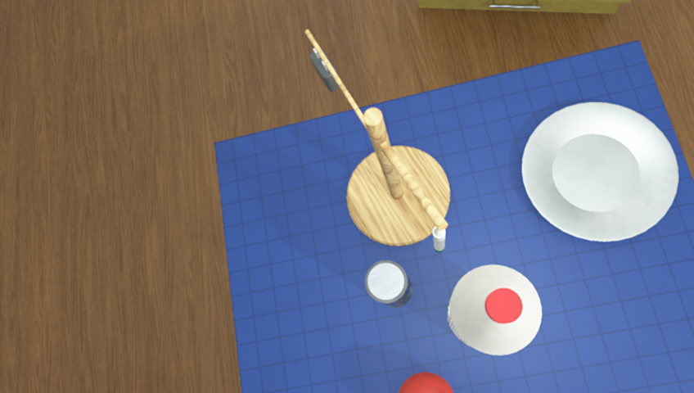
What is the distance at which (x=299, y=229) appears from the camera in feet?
2.65

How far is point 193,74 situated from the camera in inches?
72.59

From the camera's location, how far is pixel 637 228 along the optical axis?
0.71m

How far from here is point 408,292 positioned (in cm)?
68.3

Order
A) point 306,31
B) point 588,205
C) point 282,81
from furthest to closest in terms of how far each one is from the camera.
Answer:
point 282,81 → point 588,205 → point 306,31

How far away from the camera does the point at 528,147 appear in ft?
2.50

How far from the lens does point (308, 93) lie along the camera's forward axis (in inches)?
68.58

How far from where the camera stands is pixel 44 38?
2.01 metres

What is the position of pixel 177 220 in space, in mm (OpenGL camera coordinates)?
(-569, -81, -1710)

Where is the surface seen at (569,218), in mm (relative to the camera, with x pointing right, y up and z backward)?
(318, -31, -730)

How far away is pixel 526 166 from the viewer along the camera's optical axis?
29.72 inches

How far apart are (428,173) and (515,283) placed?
322 millimetres

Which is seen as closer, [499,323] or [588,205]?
[499,323]

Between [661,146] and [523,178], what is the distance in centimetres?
19.7

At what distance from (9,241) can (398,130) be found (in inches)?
64.31

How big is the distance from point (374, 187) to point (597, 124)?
0.34 m

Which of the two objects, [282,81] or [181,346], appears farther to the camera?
[282,81]

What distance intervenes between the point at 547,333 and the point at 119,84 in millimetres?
1738

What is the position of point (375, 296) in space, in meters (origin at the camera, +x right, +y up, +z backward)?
(0.035, -0.124, -0.630)

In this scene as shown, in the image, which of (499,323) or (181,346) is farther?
(181,346)

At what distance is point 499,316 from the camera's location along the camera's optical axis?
43.2 cm

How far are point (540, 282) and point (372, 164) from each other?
301 millimetres

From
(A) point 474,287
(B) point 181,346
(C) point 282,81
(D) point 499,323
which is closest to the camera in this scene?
(D) point 499,323
